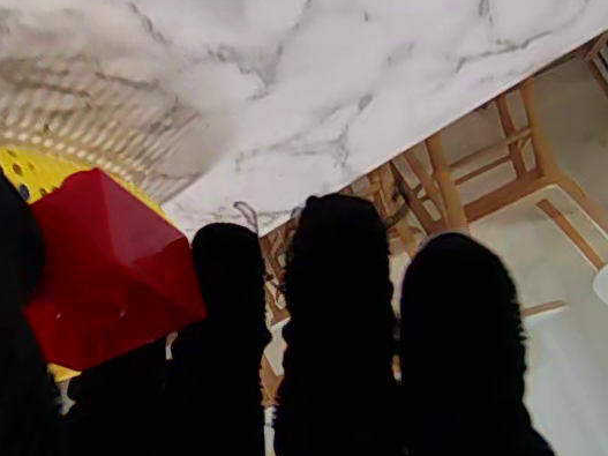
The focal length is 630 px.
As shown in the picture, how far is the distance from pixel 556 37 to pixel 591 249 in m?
0.402

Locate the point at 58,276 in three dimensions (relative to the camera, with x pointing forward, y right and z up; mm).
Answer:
(96, -39, -8)

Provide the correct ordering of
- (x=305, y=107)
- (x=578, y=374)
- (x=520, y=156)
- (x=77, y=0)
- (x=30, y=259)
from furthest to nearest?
(x=520, y=156)
(x=578, y=374)
(x=305, y=107)
(x=77, y=0)
(x=30, y=259)

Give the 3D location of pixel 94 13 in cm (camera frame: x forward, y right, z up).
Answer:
(21.2, -7.3, 7.4)

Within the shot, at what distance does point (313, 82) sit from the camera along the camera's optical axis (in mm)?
315

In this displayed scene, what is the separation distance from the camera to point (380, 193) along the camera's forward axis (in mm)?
768

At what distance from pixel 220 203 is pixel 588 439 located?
0.493 metres

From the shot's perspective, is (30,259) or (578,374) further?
(578,374)

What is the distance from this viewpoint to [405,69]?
0.342 metres

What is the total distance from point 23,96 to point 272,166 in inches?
6.79

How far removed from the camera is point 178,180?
1.147ft

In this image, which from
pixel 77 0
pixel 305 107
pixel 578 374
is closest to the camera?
pixel 77 0

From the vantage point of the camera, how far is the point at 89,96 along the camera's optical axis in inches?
9.84

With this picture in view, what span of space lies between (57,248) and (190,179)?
25.9 centimetres

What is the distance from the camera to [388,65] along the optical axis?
1.081ft

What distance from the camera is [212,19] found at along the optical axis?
242 millimetres

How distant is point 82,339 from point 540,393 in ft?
2.227

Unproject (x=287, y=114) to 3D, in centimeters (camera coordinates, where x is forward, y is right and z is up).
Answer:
(33.3, -1.0, 5.8)

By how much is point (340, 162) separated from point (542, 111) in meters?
0.429

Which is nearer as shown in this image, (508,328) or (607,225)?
(508,328)

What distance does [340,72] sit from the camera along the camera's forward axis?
1.040 ft

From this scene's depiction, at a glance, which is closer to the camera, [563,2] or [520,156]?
[563,2]

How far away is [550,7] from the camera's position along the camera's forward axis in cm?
34.5
